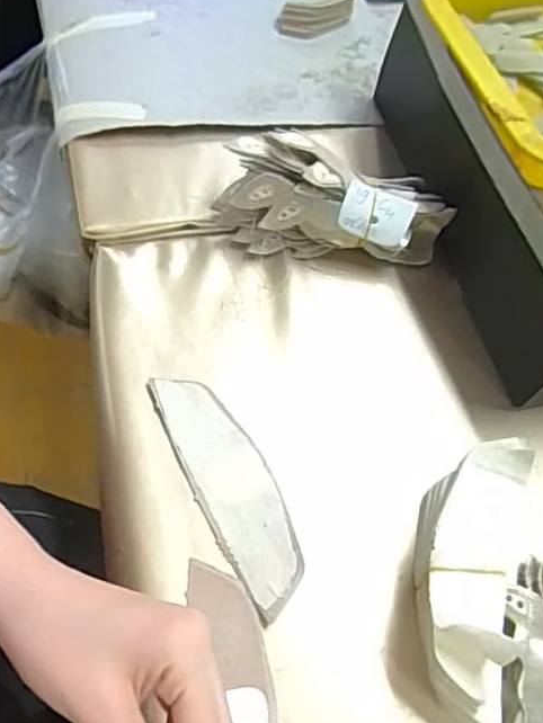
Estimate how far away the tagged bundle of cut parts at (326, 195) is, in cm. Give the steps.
Edges: (228, 147), (449, 225)
Actual size: about 18.2 cm
Apparent size = sqrt((449 - 228)^2 + (225 - 147)^2) = 234 px
Focal length: about 650 px
Depth = focal length * actual size / apparent size = 650 * 18.2 / 234 = 50.6 cm
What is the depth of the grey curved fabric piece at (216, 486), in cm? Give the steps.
Edges: (156, 377), (276, 619)
Actual size: about 18.1 cm
Apparent size = sqrt((276 - 156)^2 + (619 - 377)^2) = 270 px
Depth = focal length * actual size / apparent size = 650 * 18.1 / 270 = 43.6 cm
